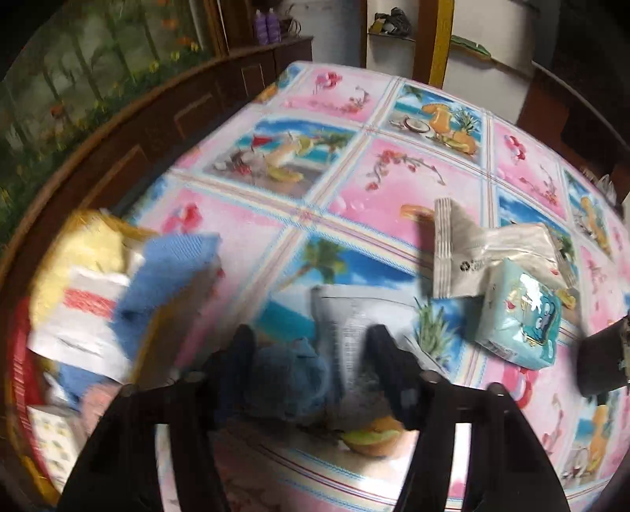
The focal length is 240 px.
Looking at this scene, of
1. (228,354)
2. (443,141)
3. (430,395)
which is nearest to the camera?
(430,395)

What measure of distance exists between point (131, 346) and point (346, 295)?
12.1 centimetres

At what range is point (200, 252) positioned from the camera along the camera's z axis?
4.35 inches

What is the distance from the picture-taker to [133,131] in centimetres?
59.9

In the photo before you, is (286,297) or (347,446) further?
(286,297)

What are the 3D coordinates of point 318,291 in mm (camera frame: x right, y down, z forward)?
(4, 15, 147)

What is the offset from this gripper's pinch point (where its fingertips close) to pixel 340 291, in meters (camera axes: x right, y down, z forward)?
(0.016, -0.022, 0.011)

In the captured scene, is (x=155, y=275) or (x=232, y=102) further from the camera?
(x=232, y=102)

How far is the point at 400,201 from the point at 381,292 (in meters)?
0.08

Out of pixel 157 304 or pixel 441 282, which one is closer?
pixel 157 304

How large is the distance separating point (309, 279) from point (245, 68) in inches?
48.42

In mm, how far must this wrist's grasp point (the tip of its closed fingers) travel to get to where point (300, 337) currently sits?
11

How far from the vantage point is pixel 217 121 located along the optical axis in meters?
0.28

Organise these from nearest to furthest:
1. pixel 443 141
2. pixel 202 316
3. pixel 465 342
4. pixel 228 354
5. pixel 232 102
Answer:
pixel 228 354 → pixel 465 342 → pixel 202 316 → pixel 443 141 → pixel 232 102

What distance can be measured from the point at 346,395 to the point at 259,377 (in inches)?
1.58

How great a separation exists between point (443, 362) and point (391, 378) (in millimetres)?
65

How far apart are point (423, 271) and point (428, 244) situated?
0.02m

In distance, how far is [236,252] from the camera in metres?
0.17

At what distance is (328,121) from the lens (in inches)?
9.80

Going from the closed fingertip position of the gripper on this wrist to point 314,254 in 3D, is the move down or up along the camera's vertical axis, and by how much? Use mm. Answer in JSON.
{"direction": "up", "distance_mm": 45}

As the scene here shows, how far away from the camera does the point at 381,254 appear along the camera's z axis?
0.16 meters

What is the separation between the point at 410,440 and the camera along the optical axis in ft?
0.33

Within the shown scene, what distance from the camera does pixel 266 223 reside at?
0.586ft

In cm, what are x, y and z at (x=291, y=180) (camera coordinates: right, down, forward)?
(-1.8, -7.6, 20.1)

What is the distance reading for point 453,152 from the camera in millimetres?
216

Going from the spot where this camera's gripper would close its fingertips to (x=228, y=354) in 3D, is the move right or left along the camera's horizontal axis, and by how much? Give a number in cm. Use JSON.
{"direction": "left", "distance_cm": 3.4}

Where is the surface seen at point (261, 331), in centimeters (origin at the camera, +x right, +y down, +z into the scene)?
(-3.0, 3.8, 13.9)
